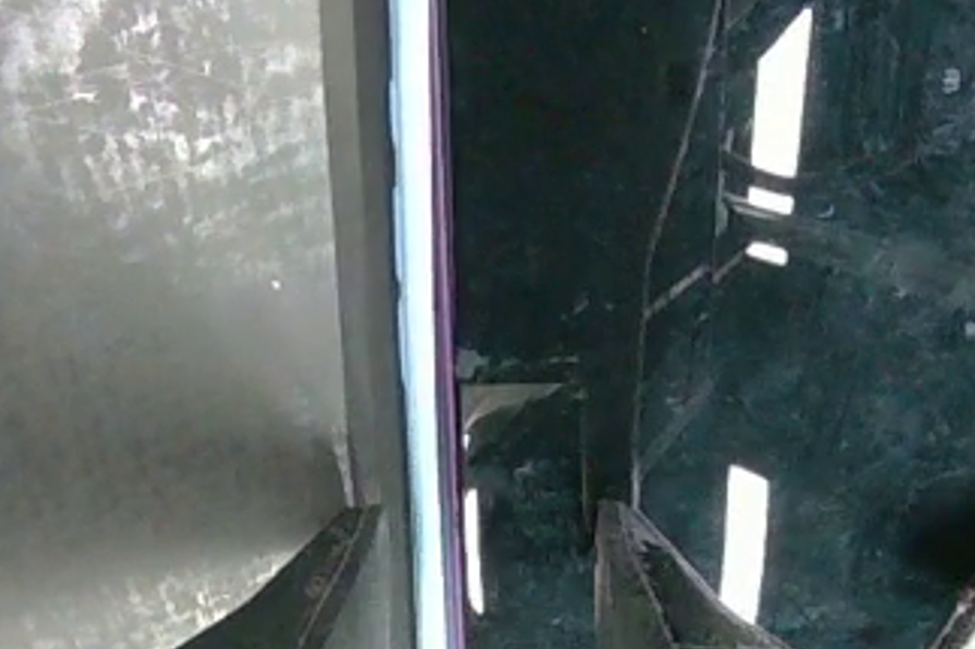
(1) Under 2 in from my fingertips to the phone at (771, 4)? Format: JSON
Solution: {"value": false}
